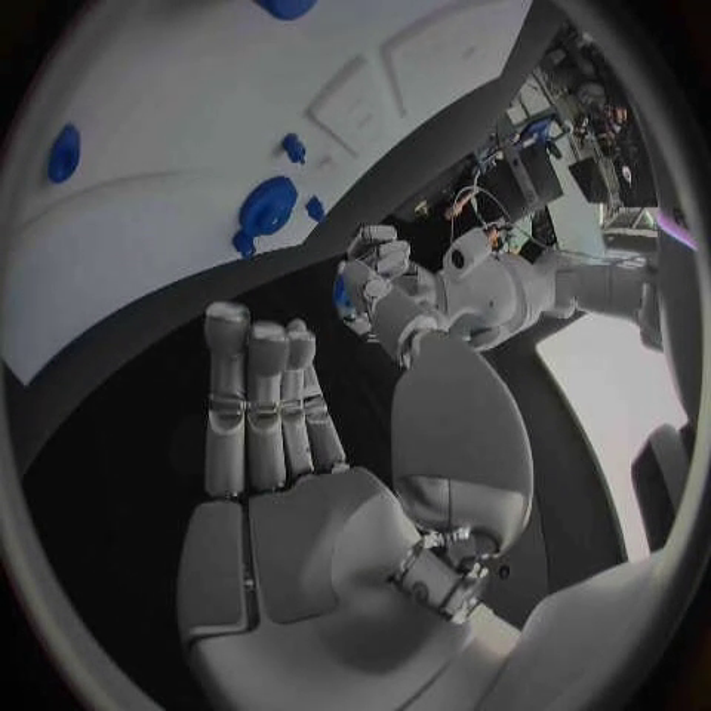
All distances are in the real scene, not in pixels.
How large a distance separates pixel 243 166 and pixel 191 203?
0.143 ft

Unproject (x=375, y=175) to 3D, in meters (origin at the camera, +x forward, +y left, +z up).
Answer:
(0.290, -0.044, 0.246)

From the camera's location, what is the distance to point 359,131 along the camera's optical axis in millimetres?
145

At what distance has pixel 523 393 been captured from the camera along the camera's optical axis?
1.460 m

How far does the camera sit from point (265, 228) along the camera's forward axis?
17.0 centimetres

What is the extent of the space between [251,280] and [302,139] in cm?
24.8

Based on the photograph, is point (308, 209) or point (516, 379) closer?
point (308, 209)

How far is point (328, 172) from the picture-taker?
19.2cm

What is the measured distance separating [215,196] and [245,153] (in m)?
0.035

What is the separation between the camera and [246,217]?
0.486 feet

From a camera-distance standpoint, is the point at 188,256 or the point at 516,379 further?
the point at 516,379

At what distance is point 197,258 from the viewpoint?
0.153m

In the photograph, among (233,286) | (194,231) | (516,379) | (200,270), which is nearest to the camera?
(194,231)

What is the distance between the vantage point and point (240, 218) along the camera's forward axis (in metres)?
0.152

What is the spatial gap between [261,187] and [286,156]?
30 millimetres

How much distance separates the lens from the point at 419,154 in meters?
0.296

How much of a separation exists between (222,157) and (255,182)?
0.151 ft

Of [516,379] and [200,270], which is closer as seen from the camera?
[200,270]

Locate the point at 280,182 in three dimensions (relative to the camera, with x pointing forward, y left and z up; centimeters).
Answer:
(14.6, 6.1, 12.2)

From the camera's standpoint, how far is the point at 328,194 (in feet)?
0.789

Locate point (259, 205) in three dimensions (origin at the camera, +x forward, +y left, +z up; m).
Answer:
(0.147, 0.079, 0.105)

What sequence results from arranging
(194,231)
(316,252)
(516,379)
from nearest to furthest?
(194,231) → (316,252) → (516,379)

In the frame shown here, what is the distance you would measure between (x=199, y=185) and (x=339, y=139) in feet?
0.410
